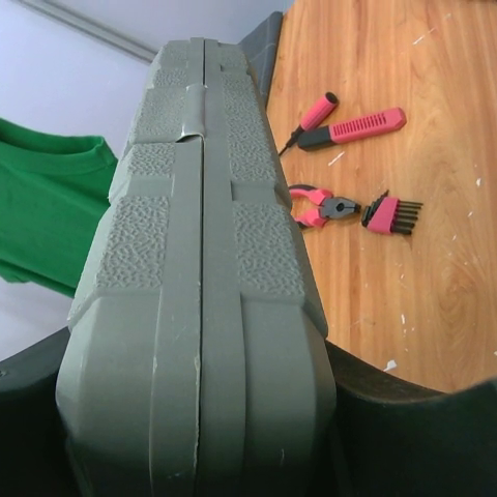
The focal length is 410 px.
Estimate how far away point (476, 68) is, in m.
0.345
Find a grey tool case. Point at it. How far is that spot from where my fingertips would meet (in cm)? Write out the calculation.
Where the fingertips would meet: at (195, 302), depth ≈ 14.9 cm
Grey tool case: at (199, 359), depth ≈ 5.8 cm
Ahead = object depth − fingertip depth = 5.8 − 14.9 = -9.1 cm
Right of the fingertips ≈ 0.1 cm
Down from the fingertips ≈ -0.3 cm
Distance = √(ahead² + right² + down²) = √((-9.1)² + 0.1² + (-0.3)²) = 9.1 cm
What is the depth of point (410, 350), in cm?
33.2
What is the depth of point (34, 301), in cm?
69.2
